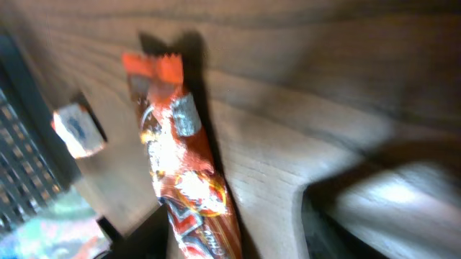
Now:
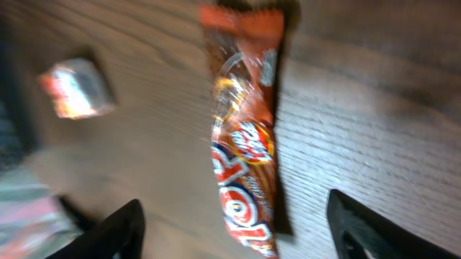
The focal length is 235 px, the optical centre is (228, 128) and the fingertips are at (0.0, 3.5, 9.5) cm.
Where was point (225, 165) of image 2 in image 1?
[178, 219]
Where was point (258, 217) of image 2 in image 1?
out of view
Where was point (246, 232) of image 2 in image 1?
out of view
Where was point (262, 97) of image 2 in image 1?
[185, 149]
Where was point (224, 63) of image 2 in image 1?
[141, 117]
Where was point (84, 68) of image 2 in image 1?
[76, 113]
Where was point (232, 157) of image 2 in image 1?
[183, 210]
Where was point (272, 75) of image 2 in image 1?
[193, 123]
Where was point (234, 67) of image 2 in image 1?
[147, 121]
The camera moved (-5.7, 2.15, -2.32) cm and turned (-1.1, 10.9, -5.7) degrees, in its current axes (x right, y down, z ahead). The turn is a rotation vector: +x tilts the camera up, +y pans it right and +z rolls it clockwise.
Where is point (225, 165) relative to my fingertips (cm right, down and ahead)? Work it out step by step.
In image 1: (178, 219)
Lens distortion: small
Corrected for the turn = (178, 219) rotated by (1.1, -10.9, 5.7) degrees = (120, 212)
Disparity in x = 120 - 225 = -105 px
Pixels from centre = 120 - 228 = -108 px
Depth = (focal length * move right - pixels from centre * move ahead) / disparity = (235 * (-5.7) - (-108) * (-2.32)) / (-105) = (-1339.5 - 250.56) / (-105) = -1590.06 / (-105) = 15.1 cm
Right of the camera = (x - centre x) * depth / focal length = (225 - 228) * 15.1 / 235 = -0.2 cm
Down from the camera = (y - centre y) * depth / focal length = (165 - 128) * 15.1 / 235 = 2.4 cm
From the fingertips = (right, down, depth) - fingertips = (-0.2, 2.4, 15.1) - (0.0, 3.5, 9.5) = (-0.2, -1.1, 5.6) cm
Would the fingertips close on that exact spot? no
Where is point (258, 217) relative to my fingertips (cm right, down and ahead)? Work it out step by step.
In image 1: out of view, so can't triangulate
Estimated depth ~ 15.4 cm
Right of the camera = (x - centre x) * depth / focal length = (258 - 228) * 15.4 / 235 = 2.0 cm
Down from the camera = (y - centre y) * depth / focal length = (217 - 128) * 15.4 / 235 = 5.8 cm
From the fingertips = (right, down, depth) - fingertips = (2.0, 5.8, 15.4) - (0.0, 3.5, 9.5) = (2.0, 2.3, 5.9) cm
Would the fingertips close on that exact spot? no
